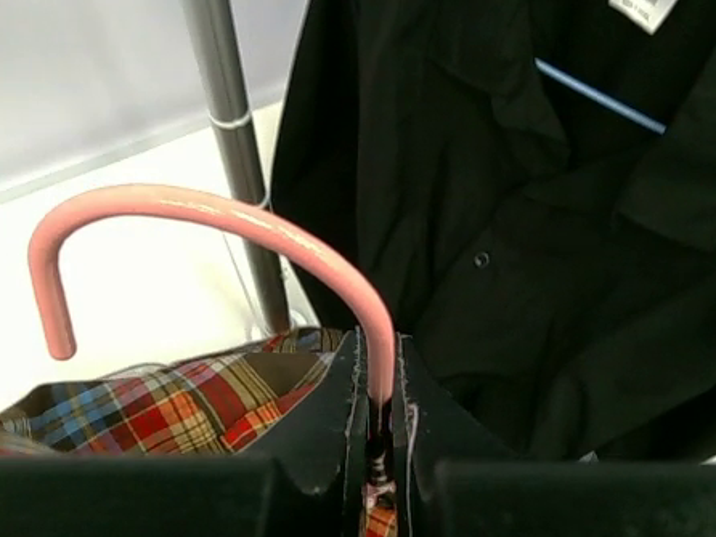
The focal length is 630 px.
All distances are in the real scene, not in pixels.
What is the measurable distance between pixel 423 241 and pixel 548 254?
0.339ft

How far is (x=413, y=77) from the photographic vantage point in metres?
0.408

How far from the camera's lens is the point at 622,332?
388mm

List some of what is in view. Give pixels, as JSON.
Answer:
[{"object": "pink hanger", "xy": [199, 215]}]

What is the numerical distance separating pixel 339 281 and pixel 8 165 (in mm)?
698

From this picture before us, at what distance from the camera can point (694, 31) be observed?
0.297 meters

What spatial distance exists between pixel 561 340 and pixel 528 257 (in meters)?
0.064

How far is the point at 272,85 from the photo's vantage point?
2.535 feet

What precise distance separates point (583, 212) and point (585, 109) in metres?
0.068

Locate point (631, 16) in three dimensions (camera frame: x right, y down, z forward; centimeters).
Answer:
(14.2, -13.1, 31.5)

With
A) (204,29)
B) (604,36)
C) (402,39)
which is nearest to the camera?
(204,29)

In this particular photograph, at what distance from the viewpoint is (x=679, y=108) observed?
30.0 cm

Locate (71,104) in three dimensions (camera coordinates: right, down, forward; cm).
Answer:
(-29.3, -16.8, 65.6)

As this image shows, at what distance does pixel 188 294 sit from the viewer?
0.646 m

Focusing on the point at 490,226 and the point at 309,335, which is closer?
the point at 490,226

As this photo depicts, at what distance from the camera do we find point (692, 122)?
0.296m

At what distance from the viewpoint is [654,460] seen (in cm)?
41.3

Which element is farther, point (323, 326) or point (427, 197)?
point (323, 326)
